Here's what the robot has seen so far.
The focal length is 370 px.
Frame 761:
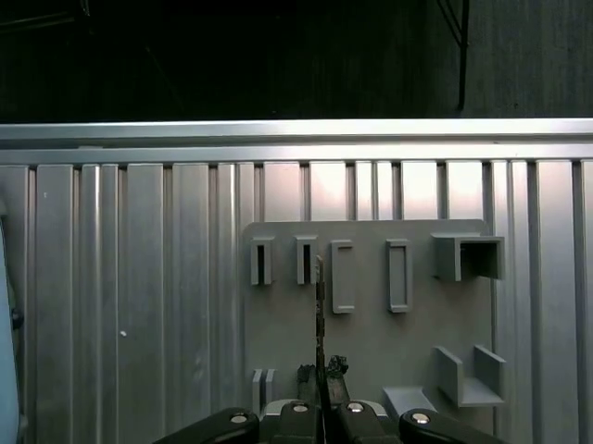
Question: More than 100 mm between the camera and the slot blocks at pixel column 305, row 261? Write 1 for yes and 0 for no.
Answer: 1

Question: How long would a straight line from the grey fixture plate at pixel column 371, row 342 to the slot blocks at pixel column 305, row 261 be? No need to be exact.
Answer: About 90 mm apart.

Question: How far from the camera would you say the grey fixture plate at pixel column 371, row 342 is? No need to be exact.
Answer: Its depth is about 306 mm.

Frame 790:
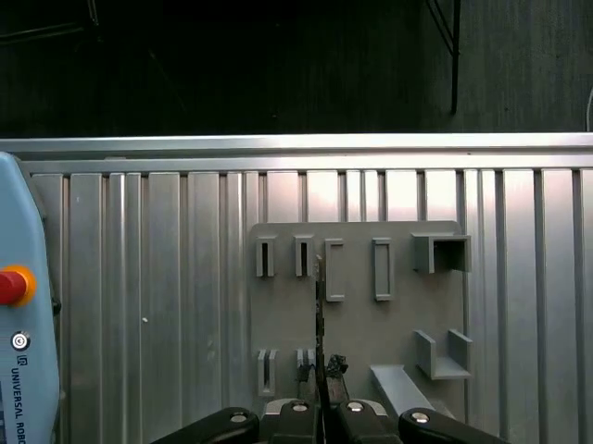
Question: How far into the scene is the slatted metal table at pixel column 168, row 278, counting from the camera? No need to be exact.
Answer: The depth is 363 mm.

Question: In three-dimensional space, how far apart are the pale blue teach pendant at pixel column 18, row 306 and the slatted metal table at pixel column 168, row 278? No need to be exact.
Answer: I'd say 128 mm.

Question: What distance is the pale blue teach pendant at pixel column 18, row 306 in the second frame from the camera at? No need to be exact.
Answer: The depth is 323 mm.

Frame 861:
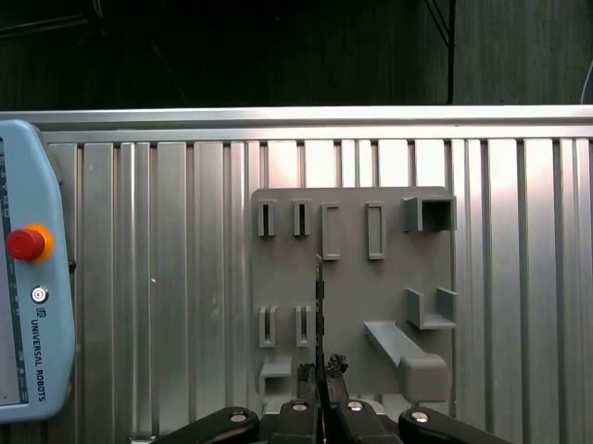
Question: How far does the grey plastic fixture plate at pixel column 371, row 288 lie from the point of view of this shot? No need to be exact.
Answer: Looks like 382 mm.

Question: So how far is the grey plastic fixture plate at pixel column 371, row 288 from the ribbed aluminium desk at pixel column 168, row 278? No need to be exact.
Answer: Best guess: 214 mm.

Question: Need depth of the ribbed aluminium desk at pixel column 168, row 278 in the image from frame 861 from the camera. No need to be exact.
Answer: About 388 mm.

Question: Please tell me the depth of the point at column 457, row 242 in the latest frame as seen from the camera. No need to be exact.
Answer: It's about 388 mm away.

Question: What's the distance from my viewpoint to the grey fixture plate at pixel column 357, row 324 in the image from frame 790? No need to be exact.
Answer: Close to 356 mm.

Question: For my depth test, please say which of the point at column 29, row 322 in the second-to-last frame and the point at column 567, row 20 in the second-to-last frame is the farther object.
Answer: I think the point at column 567, row 20 in the second-to-last frame.

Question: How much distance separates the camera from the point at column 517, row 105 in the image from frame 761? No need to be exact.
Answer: 1140 mm or so.

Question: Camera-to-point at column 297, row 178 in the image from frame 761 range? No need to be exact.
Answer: About 315 mm from the camera.

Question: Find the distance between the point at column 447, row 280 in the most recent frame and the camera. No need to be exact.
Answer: That's 383 mm.

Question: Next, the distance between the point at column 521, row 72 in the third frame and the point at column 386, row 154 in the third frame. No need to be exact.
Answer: Around 1153 mm, point to point.

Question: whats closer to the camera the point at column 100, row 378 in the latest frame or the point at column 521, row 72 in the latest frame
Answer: The point at column 100, row 378 in the latest frame, I think.

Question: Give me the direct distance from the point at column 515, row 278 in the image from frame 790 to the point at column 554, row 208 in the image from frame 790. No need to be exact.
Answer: Just about 81 mm.

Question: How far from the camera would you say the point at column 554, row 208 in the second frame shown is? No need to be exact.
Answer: It's roughly 366 mm from the lens.

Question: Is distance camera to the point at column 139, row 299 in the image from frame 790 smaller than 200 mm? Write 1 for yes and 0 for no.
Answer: 0

